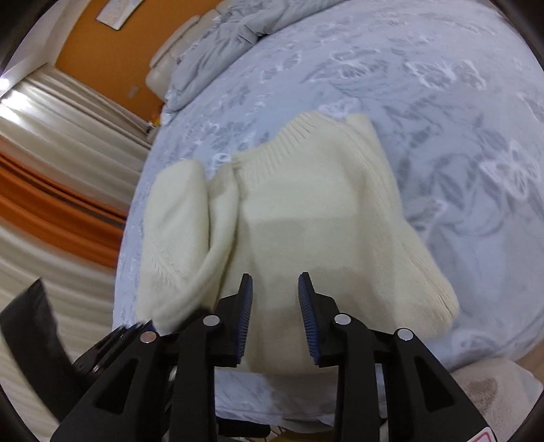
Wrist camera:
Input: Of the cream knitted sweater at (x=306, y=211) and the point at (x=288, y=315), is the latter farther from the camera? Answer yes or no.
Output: No
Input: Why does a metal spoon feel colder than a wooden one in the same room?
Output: Metal conducts heat away from your hand faster than wood does.
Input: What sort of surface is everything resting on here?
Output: It is a soft, rumpled fabric surface with a leafy pattern, like a bedspread.
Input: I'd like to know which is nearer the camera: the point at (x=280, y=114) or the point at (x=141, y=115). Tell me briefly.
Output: I'd say the point at (x=280, y=114).
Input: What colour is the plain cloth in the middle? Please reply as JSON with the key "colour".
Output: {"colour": "cream"}
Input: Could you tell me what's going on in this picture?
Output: A black gripper is reaching over a piece of cloth that is partly folded up on a patterned fabric cover, with blurred brown and pale shapes in the background.
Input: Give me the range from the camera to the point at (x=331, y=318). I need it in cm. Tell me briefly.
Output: 8.0 centimetres or so.
